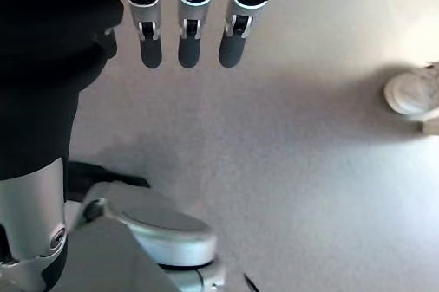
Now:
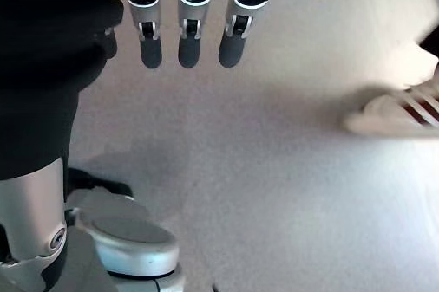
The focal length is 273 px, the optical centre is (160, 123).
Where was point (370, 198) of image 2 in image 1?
[394, 180]
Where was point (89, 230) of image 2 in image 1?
[121, 220]
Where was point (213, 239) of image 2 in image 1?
[235, 228]
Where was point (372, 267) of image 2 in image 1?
[398, 249]
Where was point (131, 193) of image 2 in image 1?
[149, 185]
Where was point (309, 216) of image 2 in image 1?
[332, 200]
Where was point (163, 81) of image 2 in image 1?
[176, 69]
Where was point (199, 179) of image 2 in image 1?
[218, 168]
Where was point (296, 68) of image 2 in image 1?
[311, 50]
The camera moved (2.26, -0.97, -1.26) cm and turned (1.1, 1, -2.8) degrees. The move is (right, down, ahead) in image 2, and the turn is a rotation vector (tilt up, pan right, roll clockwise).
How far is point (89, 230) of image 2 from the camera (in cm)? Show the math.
In image 1: (121, 220)
Lens distortion: small
Corrected for the turn = (121, 220) rotated by (-1.1, -1, 2.8) degrees = (111, 224)
Parallax in x = 111 − 89 = 22 px
Pixels from centre = 111 − 160 = -49 px
Depth = (focal length × move right − pixels from centre × move ahead) ÷ parallax = (273 × 2.26 − (-49) × (-1.26)) ÷ 22 = (616.98 − 61.74) ÷ 22 = 555.24 ÷ 22 = 25.2 cm
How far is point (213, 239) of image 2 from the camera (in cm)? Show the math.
In image 1: (235, 228)
Lens distortion: small
Corrected for the turn = (235, 228) rotated by (-1.1, -1, 2.8) degrees = (225, 237)
Parallax in x = 225 − 213 = 12 px
Pixels from centre = 225 − 160 = 65 px
Depth = (focal length × move right − pixels from centre × move ahead) ÷ parallax = (273 × 2.26 − 65 × (-1.26)) ÷ 12 = (616.98 − (-81.9)) ÷ 12 = 698.88 ÷ 12 = 58.2 cm
